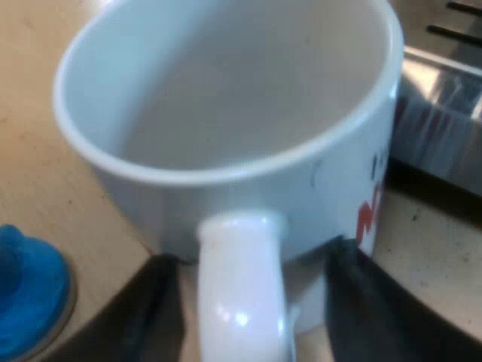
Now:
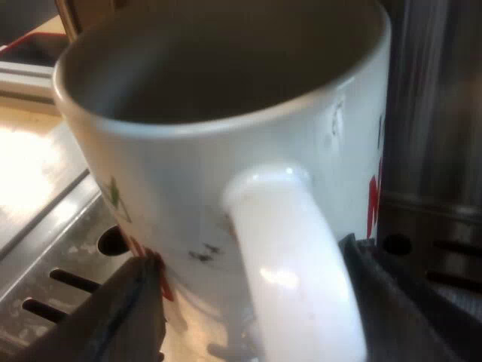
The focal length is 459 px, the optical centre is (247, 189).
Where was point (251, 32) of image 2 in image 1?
out of view
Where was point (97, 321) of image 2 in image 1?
on the gripper
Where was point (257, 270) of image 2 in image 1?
moved
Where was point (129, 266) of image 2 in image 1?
on the gripper
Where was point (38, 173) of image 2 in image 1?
out of view
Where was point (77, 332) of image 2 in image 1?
on the gripper
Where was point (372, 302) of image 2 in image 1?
on the gripper
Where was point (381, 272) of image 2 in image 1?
on the gripper
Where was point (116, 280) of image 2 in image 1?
on the gripper
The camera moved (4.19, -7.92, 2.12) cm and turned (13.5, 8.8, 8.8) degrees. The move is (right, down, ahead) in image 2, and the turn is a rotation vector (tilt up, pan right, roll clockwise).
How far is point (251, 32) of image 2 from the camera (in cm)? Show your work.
Same point in image 1: out of view, so can't triangulate
Estimated depth ≈ 16.2 cm
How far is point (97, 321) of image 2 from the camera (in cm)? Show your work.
Same point in image 1: it moves with the camera, so can't triangulate
Estimated depth ≈ 8.2 cm
